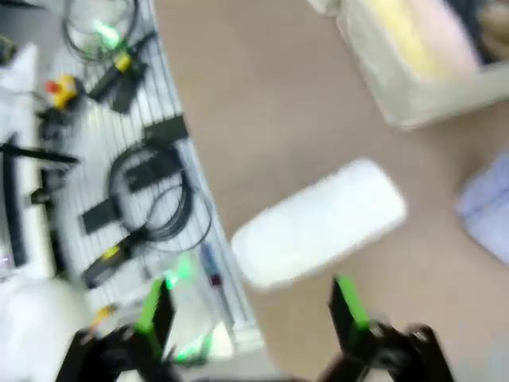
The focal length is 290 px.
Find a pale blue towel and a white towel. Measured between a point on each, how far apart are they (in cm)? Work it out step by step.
Pale blue towel: pixel (487, 203), depth ~ 26.3 cm
White towel: pixel (318, 224), depth ~ 32.4 cm
Difference in the image plane ~ 20.3 cm
Depth difference = 32.4 - 26.3 = 6.1 cm
Distance = sqrt(difference in the image plane**2 + depth difference**2) = sqrt(20.3**2 + 6.1**2) = 21.2 cm
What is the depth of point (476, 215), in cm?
28.6
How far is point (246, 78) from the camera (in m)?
0.43
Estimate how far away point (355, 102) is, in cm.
38.8
